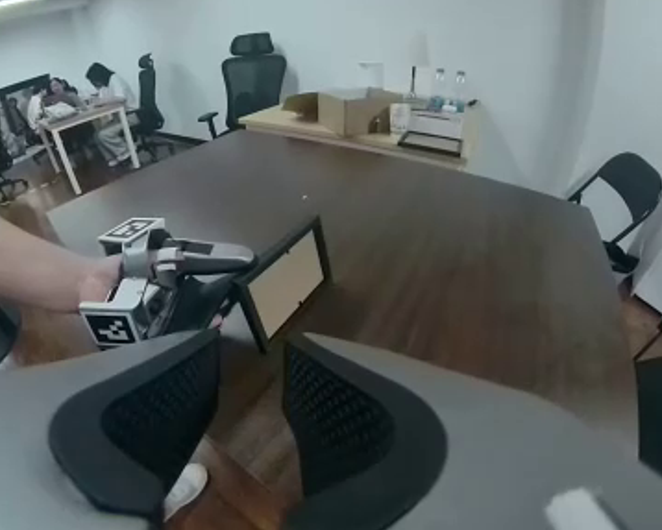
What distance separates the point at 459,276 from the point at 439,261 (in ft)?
0.13

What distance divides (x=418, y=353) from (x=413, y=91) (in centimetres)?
134.0

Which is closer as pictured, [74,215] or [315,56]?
[74,215]

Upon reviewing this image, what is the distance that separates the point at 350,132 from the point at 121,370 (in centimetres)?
94.8

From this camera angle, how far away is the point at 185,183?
609mm

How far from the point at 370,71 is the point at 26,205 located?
306.3 cm

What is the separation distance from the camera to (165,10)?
156.4cm

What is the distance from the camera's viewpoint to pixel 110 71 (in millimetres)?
1575

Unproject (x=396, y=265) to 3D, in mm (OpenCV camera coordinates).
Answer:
(103, 1, 451)

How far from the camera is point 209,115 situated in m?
1.46

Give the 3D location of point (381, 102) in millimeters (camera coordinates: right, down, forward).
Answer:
(195, -538, 867)

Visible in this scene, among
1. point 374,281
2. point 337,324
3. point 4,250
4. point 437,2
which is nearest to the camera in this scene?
point 4,250

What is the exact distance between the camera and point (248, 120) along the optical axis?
1.04 m

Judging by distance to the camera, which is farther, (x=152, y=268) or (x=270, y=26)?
(x=270, y=26)

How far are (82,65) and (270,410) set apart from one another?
5105mm

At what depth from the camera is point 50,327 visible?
925mm

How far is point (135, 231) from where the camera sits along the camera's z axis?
259 millimetres

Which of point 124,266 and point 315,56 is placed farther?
point 315,56

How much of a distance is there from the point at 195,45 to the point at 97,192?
2.10 metres

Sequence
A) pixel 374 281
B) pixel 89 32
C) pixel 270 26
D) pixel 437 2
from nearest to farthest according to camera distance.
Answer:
pixel 374 281, pixel 437 2, pixel 270 26, pixel 89 32

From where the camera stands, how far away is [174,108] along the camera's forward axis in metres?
2.21

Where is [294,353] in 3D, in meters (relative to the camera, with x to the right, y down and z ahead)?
(-0.013, 0.034, 0.107)

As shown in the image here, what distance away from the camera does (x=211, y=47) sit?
167.5cm
